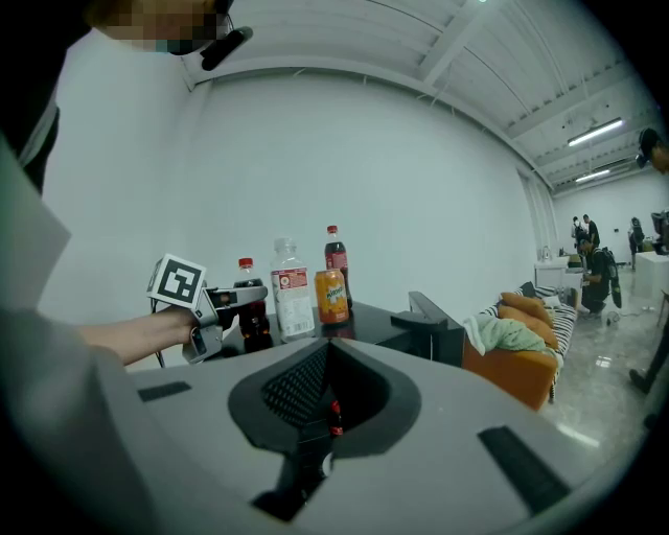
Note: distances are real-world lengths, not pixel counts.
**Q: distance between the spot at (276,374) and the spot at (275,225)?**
Best guess: 75.0 centimetres.

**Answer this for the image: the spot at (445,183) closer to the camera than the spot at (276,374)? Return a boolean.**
False

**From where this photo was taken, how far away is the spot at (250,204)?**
Looks like 70.2 centimetres.

